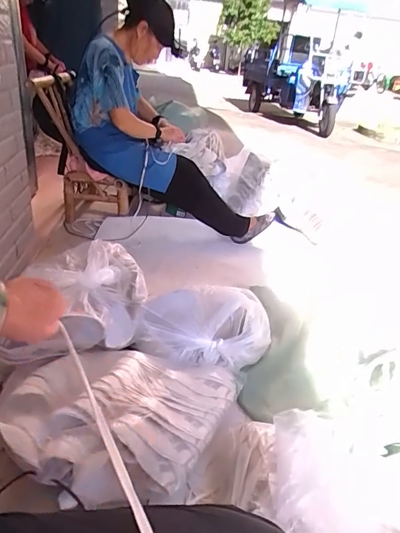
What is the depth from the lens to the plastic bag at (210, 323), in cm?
100.5
